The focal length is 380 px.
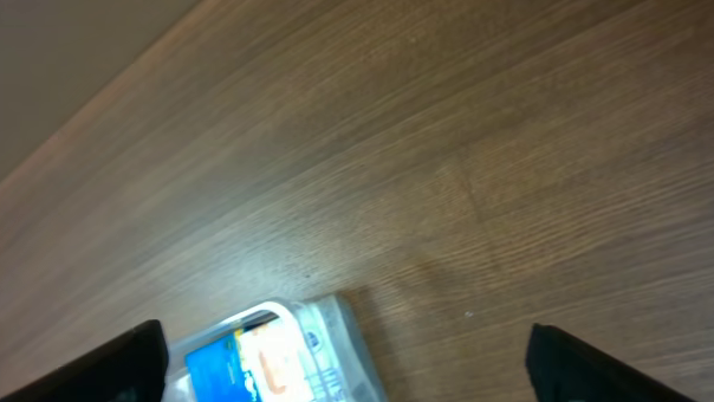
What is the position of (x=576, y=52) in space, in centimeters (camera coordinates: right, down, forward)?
(15.4, -10.4, 26.7)

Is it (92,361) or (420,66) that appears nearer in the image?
(92,361)

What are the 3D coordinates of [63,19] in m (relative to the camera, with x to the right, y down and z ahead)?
(-0.296, -0.183, 0.383)

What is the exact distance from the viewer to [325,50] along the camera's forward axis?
348mm

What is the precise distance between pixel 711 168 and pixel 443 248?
173 millimetres

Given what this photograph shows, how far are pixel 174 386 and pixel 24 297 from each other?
11.74 inches

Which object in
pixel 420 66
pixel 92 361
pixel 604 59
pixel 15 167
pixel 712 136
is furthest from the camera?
pixel 15 167

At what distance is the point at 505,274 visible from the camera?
27.8 centimetres

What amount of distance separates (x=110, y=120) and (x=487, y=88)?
438 millimetres

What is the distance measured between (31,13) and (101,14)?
57 mm

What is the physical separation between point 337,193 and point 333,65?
11.5cm

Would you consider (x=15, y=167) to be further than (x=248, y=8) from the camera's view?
Yes

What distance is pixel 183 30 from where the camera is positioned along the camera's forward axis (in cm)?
42.2

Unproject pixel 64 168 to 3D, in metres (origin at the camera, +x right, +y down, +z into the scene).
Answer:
(-0.384, -0.043, 0.499)

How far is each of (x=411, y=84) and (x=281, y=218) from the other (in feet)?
0.55

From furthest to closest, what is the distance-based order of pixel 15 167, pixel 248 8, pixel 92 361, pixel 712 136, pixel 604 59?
pixel 15 167 > pixel 248 8 > pixel 604 59 > pixel 712 136 > pixel 92 361

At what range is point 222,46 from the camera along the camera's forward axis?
15.67 inches

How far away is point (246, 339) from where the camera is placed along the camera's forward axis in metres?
0.31

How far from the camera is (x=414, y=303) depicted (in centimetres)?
30.4

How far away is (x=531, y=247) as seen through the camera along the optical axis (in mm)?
272

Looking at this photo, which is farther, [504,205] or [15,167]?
[15,167]

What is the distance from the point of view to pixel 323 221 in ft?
1.12

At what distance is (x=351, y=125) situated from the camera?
334 millimetres
